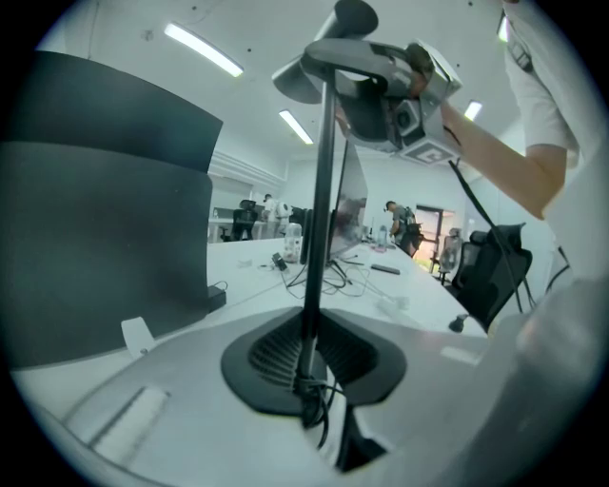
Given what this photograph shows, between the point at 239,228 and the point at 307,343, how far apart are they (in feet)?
8.830

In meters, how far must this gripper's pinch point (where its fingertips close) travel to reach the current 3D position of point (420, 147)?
0.191

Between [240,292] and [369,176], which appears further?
[369,176]

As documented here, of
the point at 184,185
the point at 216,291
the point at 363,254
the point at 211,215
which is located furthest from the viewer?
the point at 211,215

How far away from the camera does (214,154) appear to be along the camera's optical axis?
2.273m

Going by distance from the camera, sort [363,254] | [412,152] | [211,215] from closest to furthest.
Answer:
[412,152]
[363,254]
[211,215]

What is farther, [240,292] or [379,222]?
[379,222]

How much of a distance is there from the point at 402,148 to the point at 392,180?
13.154 ft

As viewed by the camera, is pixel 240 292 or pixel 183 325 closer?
pixel 183 325

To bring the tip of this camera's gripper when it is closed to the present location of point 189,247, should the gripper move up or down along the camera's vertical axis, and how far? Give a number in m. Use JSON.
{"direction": "up", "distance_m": 0.044}

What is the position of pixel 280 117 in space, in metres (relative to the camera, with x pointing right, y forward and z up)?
(-0.585, 2.672, 2.854)

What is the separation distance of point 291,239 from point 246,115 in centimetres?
361.8

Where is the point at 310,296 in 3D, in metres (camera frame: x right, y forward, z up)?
(0.004, 0.101, -0.041)

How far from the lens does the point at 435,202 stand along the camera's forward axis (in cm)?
281.7

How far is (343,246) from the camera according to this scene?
0.525m

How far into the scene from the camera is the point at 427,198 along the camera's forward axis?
2.894 metres

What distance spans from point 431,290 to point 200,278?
74.5 cm

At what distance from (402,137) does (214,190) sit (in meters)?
3.808

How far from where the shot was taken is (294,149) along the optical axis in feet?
13.187

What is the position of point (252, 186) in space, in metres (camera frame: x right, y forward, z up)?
(-1.555, 3.919, 1.594)

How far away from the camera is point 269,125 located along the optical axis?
2.918 metres

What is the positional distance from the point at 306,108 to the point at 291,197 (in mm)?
2485

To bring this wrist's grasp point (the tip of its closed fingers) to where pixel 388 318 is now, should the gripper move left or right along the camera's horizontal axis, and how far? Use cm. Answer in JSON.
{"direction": "right", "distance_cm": 19.9}

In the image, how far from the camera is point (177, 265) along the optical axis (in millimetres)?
161

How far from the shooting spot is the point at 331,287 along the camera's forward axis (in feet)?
1.491

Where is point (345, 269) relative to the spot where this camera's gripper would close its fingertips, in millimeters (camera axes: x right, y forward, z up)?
(183, 548, -82)

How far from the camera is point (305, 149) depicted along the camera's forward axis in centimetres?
403.5
